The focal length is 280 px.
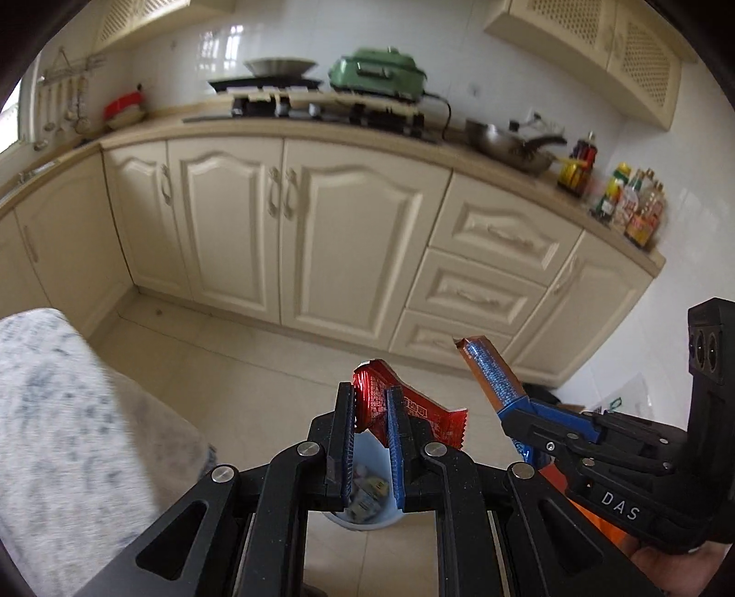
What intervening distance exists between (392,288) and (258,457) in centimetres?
71.2

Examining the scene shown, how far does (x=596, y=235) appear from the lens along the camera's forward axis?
0.704 meters

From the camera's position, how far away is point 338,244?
0.912 m

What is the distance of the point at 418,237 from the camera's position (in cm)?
85.6

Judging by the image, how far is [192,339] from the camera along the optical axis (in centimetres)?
105.7

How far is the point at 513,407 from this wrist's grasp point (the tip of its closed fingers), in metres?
0.102

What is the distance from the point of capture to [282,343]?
1139mm

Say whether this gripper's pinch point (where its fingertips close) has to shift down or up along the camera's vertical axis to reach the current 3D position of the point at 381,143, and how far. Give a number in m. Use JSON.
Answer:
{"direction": "up", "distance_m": 0.502}

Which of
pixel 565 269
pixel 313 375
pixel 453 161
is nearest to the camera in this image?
pixel 453 161

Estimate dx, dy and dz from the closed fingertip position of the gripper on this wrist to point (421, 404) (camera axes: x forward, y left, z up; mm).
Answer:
(6, -25, -3)

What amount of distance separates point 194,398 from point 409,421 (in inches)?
41.01

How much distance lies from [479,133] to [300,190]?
0.596m

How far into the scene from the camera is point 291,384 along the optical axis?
1.025 metres

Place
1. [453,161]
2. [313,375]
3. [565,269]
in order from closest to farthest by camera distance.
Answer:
[453,161] < [565,269] < [313,375]

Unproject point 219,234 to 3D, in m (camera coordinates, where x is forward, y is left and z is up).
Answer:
(0.918, 0.526, 0.317)

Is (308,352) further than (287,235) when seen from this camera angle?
Yes

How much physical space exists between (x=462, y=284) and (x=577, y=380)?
76.7cm

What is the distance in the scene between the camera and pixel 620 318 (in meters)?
0.883

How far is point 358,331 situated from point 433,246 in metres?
0.469

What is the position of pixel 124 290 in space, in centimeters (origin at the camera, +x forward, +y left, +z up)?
(102.8, 114.3, 15.7)

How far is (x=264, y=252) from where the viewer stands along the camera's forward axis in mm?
961

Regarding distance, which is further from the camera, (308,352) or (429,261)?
(308,352)

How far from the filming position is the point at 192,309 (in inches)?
45.65

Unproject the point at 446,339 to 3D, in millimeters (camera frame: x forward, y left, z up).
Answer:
(1143, -304, -60)

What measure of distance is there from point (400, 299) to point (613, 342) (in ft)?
3.060

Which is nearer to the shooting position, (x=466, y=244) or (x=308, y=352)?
(x=466, y=244)

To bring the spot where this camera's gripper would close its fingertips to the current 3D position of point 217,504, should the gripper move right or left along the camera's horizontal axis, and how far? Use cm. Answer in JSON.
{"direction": "left", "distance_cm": 3.5}
